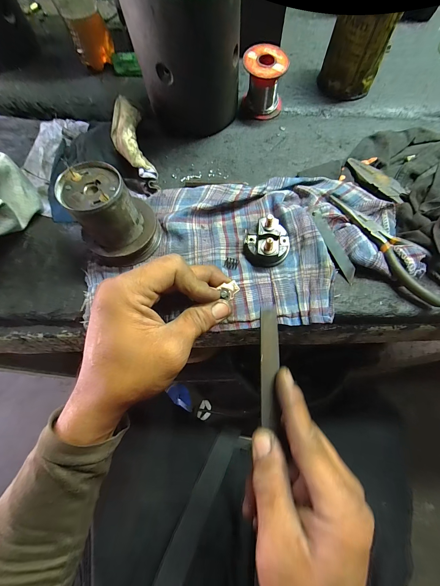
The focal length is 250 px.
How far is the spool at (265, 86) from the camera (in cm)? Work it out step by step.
Endpoints: (265, 43), (265, 120)
Actual size ≈ 9.7 cm
Apparent size = 120 − 43 = 77 px
Distance from the camera = focal length × actual size ÷ apparent size = 250 × 9.7 ÷ 77 = 31.5 cm
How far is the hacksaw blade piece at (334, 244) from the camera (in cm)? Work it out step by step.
Endpoints: (311, 212), (353, 280)
Actual size ≈ 8.4 cm
Apparent size = √((353 − 311)² + (280 − 212)²) = 80 px
Distance from the camera = focal length × actual size ÷ apparent size = 250 × 8.4 ÷ 80 = 26.2 cm
